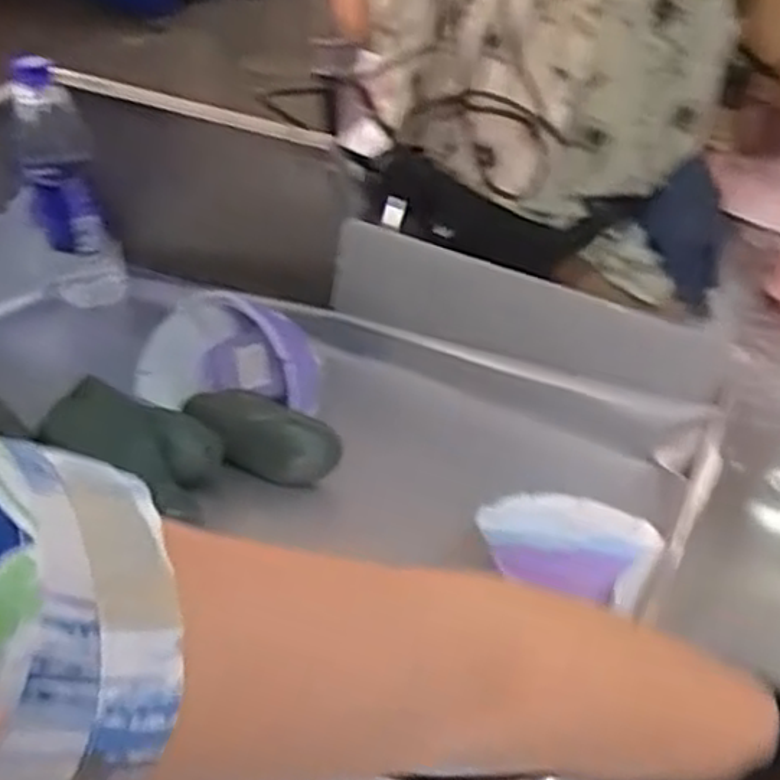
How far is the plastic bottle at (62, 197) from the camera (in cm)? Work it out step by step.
Edge pixels: (27, 55), (96, 306)
Physical size ≈ 25.0 cm
Apparent size = √((96 - 27)² + (306 - 55)²) = 260 px
Focal length ≈ 930 px
Depth = focal length × physical size / apparent size = 930 × 25.0 / 260 = 89.4 cm
